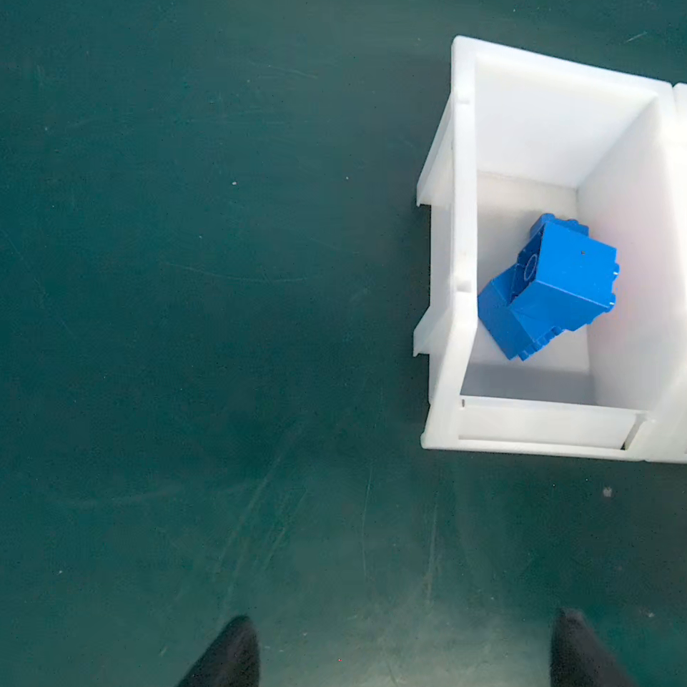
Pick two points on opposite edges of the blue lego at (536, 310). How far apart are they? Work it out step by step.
Real size: about 7.4 cm
Endpoints: (504, 353), (593, 239)
Size in pixels = sqrt((593 - 504)^2 + (353 - 239)^2) = 145 px
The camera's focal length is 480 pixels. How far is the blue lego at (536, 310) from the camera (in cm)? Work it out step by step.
Distance = focal length * real size / size in pixels = 480 * 7.4 / 145 = 24.5 cm
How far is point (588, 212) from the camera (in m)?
0.301
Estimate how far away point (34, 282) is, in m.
0.238
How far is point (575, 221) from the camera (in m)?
0.293
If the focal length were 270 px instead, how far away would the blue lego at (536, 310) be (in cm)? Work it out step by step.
Distance = focal length * real size / size in pixels = 270 * 7.4 / 145 = 13.8 cm
